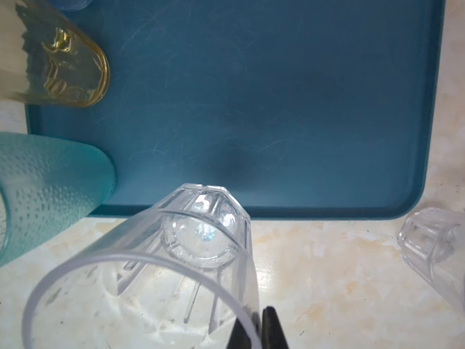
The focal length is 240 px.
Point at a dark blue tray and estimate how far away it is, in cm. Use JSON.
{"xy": [271, 90], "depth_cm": 23.1}
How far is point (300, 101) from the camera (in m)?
0.234
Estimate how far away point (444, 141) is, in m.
0.247
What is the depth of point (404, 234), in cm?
25.7
